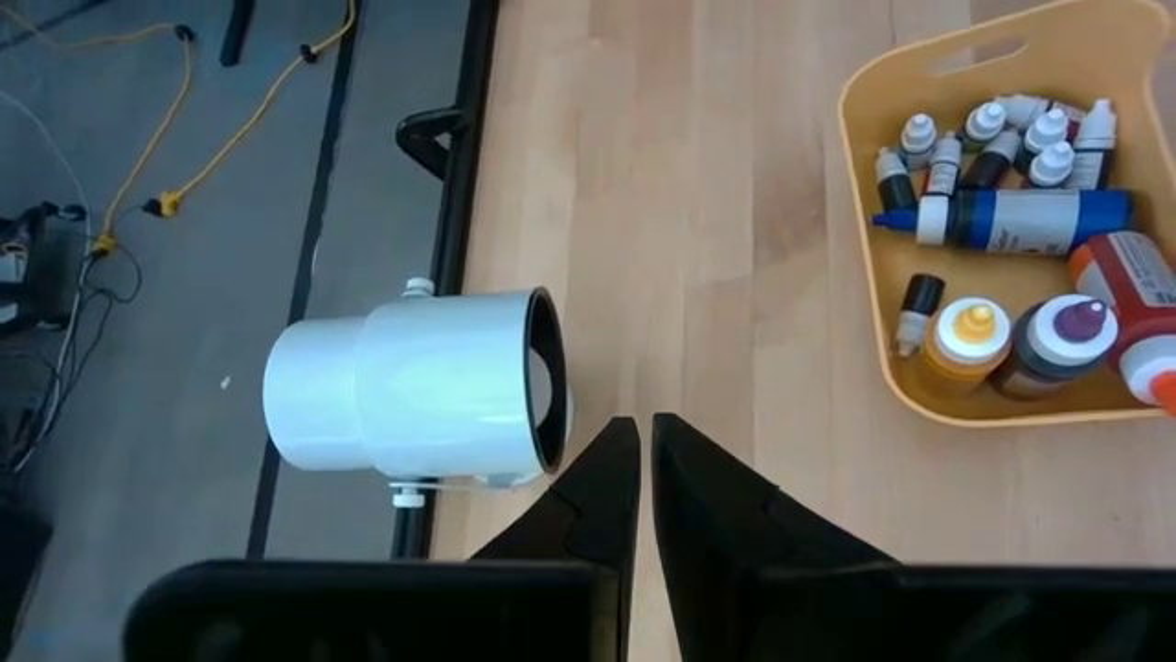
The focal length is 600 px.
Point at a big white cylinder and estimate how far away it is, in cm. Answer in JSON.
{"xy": [407, 394], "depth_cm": 30.2}
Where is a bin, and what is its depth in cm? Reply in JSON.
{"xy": [1088, 43], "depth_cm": 30.3}
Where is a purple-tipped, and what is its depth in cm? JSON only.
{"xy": [1079, 320], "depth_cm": 23.7}
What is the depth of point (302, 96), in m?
2.08
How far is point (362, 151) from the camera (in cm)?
186.9
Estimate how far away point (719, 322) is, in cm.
40.2
